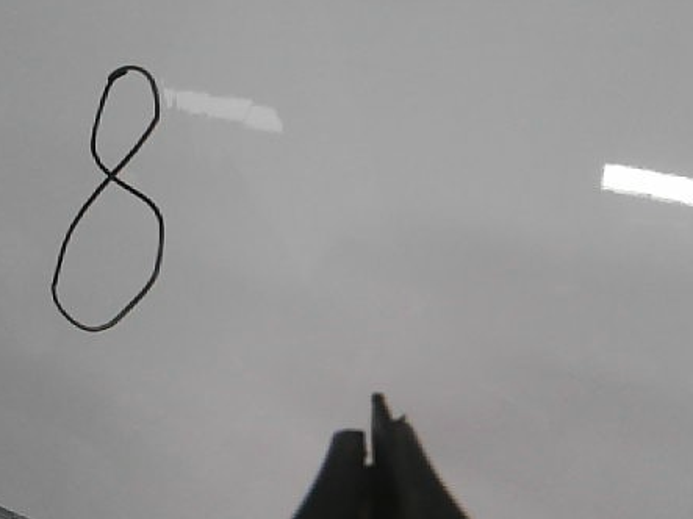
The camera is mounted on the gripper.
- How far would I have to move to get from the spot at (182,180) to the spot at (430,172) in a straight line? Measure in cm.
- Approximately 14.2 centimeters
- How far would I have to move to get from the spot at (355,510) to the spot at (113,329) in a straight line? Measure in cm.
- Approximately 38.8 centimeters
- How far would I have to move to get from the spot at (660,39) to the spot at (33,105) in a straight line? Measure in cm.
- Approximately 34.5 centimeters
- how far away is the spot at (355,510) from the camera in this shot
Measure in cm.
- Approximately 8.8 centimeters
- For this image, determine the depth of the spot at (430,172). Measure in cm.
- Approximately 37.5 centimeters
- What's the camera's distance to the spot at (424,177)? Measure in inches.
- Approximately 14.8 inches
